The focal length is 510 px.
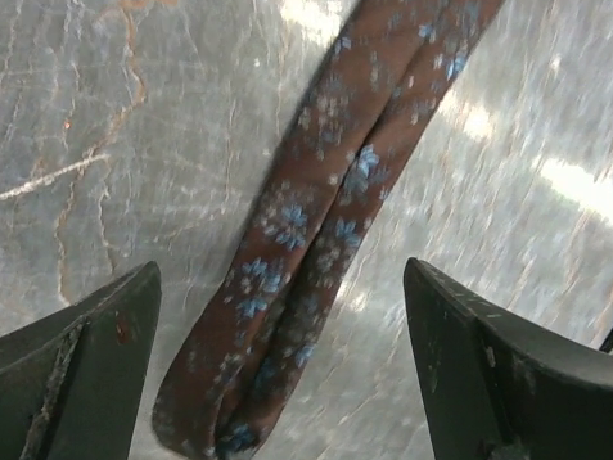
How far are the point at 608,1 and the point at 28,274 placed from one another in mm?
303

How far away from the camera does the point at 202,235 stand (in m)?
0.23

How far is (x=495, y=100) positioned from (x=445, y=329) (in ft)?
0.56

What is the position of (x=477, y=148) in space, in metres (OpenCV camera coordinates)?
(0.085, -0.041, 0.252)

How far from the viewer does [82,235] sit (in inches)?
8.57

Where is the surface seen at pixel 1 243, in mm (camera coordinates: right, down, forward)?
(-131, 6, 210)

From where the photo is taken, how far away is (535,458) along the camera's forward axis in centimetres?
7.5

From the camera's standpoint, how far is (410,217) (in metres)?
0.25

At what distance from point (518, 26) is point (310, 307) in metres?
0.17

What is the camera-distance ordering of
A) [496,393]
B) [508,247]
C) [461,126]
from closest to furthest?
1. [496,393]
2. [461,126]
3. [508,247]

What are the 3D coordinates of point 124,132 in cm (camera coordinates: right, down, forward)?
(-7.8, -4.1, 21.1)

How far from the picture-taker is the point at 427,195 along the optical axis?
25.2 centimetres

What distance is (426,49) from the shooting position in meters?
0.22

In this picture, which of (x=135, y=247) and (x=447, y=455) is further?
(x=135, y=247)

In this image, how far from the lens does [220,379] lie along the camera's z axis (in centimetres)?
19.8

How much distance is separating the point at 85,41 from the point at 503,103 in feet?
0.64

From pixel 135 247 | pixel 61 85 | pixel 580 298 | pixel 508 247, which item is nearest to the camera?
pixel 61 85

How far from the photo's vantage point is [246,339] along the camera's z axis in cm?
20.2

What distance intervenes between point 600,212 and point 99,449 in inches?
10.81

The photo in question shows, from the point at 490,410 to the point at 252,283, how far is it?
13.8 centimetres

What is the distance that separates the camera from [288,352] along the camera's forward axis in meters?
0.24

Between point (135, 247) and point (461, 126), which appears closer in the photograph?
point (135, 247)

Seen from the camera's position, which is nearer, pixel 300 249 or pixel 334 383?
pixel 300 249
